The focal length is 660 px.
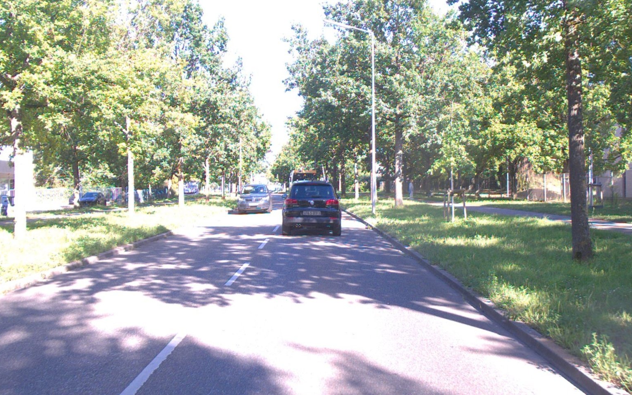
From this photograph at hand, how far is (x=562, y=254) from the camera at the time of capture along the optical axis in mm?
11959

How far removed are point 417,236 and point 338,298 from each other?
8.43 meters

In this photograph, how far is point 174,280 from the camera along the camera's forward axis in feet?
37.0

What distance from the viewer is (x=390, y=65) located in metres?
35.0

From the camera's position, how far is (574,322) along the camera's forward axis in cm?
644

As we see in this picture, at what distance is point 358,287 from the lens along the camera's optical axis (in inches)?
400

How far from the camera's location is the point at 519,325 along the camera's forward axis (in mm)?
7091

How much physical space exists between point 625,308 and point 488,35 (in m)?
9.55

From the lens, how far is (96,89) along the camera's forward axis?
17659mm

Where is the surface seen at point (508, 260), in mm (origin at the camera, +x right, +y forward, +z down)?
(3317, 11381, 1032)

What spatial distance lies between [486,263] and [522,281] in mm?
1905

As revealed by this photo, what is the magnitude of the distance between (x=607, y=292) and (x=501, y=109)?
120 ft

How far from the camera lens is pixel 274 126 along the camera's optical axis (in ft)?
253

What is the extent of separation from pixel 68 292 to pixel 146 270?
97.2 inches

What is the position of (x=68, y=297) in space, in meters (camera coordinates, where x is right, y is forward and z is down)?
(-3.60, 9.78, 1.38)

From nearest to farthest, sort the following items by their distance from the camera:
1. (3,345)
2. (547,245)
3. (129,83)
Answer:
1. (3,345)
2. (547,245)
3. (129,83)

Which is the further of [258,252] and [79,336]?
[258,252]

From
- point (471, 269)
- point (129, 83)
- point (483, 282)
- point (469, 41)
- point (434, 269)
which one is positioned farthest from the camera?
point (129, 83)

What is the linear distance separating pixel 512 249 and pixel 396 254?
2.81m

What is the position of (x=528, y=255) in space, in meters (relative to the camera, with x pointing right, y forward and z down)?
(4.08, 12.64, 1.05)

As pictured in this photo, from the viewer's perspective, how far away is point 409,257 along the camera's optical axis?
1464 cm

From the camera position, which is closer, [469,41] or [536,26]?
[536,26]

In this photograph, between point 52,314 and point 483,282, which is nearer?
point 52,314
